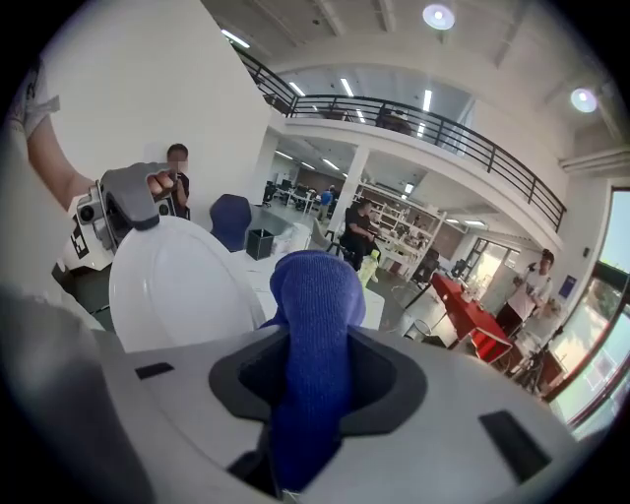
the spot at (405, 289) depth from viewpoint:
269 centimetres.
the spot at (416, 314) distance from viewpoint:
201 centimetres.
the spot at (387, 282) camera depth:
274 centimetres.
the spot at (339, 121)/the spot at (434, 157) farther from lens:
The spot at (339, 121).
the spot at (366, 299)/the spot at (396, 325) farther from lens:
The spot at (396, 325).
